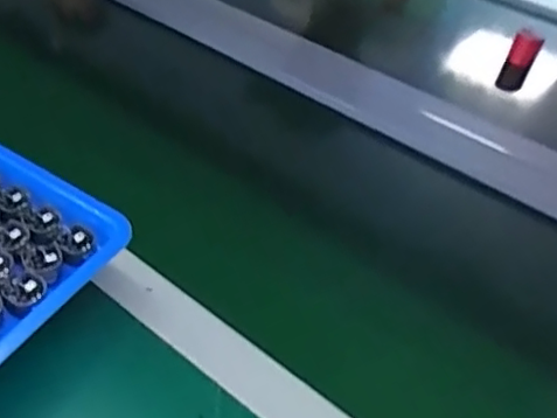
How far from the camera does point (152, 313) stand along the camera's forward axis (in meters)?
0.484

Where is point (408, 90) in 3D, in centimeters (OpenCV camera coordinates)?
(14.0, -13.7, 83.9)

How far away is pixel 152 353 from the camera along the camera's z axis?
0.446 metres

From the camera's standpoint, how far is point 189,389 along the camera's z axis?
438mm

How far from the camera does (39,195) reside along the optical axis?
0.463m

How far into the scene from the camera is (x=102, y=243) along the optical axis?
43.3cm

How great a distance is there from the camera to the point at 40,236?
1.444ft

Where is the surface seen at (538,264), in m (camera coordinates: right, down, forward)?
(0.212, 0.045, 0.661)

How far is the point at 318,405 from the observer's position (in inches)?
18.14

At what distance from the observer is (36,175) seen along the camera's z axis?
47.1cm

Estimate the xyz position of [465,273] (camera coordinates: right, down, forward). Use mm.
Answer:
(159, 56, 682)

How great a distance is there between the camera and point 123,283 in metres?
0.482
